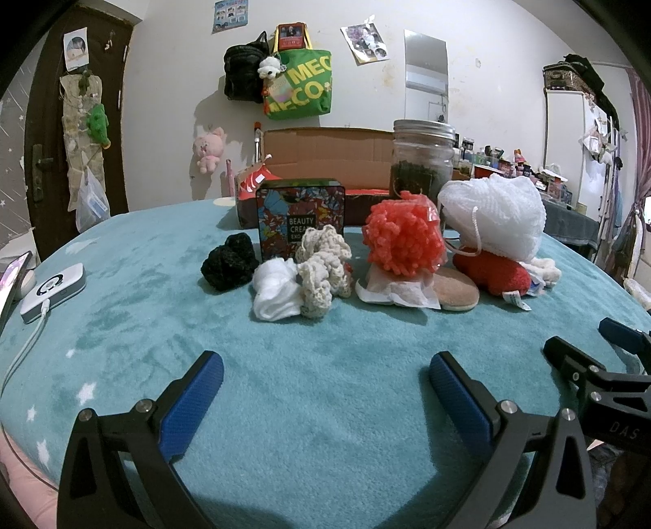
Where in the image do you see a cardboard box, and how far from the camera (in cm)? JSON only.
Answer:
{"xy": [325, 156], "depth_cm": 47.6}

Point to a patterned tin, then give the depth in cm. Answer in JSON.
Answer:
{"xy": [301, 215], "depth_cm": 18.5}

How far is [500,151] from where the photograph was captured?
1.107 meters

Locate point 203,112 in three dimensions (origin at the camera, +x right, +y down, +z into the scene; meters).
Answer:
(-0.674, -0.935, 1.019)

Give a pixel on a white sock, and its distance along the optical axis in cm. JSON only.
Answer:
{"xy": [274, 294], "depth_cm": 13.5}

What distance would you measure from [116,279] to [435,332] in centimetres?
26.8

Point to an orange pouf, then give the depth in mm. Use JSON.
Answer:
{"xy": [402, 240], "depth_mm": 137}

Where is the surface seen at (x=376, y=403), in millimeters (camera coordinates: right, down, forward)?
(21, 50, 94)

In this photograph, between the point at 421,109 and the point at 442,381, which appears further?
the point at 421,109

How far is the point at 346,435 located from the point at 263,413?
3.4 centimetres

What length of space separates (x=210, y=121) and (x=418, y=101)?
1.179m

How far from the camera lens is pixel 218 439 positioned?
0.075m

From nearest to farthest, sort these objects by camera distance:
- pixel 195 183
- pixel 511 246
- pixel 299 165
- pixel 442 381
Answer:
pixel 442 381 → pixel 511 246 → pixel 299 165 → pixel 195 183

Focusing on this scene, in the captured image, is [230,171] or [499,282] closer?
[499,282]

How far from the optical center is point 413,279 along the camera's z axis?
15.3 cm

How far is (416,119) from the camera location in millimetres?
1144

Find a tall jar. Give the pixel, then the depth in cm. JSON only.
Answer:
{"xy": [421, 161], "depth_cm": 17.3}

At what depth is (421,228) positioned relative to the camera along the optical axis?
0.130 m

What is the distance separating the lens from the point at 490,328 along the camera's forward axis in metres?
0.133

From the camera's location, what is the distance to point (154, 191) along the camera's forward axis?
47.17 inches

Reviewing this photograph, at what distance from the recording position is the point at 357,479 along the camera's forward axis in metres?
0.065

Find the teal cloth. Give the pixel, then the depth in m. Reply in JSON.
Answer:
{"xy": [309, 407], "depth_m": 0.092}

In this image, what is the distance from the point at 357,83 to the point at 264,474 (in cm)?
150.6
